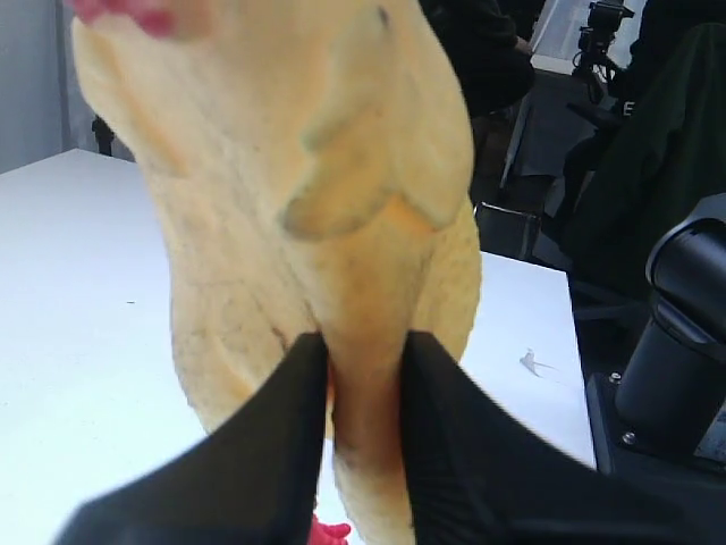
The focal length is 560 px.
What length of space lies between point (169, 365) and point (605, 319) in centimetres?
150.0

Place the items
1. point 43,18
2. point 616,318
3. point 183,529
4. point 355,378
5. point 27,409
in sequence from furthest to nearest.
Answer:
point 616,318 → point 43,18 → point 27,409 → point 355,378 → point 183,529

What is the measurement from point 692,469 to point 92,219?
0.585 m

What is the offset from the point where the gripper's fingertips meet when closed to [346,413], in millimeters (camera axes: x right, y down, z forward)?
(-4, -7, -37)

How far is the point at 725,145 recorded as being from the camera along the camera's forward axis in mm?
1237

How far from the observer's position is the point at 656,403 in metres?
0.393

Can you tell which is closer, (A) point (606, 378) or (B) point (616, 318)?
(A) point (606, 378)

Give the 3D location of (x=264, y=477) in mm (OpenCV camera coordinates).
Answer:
(-11, 26, 63)

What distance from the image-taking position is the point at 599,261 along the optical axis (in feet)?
4.961

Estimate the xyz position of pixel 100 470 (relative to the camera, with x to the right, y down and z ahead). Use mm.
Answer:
(-156, 133, 337)

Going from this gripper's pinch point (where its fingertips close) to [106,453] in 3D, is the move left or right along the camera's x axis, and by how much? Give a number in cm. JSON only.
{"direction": "left", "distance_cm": 15.9}

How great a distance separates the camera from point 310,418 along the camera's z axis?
8.5cm

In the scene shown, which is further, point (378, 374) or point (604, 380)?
point (604, 380)

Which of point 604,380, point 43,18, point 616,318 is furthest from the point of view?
point 616,318

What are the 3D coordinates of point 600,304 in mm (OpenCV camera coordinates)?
(702, 168, 1648)

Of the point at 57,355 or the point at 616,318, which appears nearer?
the point at 57,355

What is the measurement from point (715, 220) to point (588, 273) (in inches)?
49.54

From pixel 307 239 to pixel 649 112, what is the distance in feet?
4.555

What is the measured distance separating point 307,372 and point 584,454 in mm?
391

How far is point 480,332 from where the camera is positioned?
0.536 m

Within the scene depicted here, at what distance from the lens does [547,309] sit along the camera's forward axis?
59.8cm

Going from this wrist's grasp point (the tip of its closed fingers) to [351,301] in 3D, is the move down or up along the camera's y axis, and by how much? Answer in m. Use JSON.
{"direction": "up", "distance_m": 0.022}

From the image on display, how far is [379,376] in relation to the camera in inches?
3.74

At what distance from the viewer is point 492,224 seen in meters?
2.941

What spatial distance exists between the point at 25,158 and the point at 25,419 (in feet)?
2.373

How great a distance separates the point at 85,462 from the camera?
1.116 ft

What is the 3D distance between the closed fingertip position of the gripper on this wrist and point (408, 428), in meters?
0.042
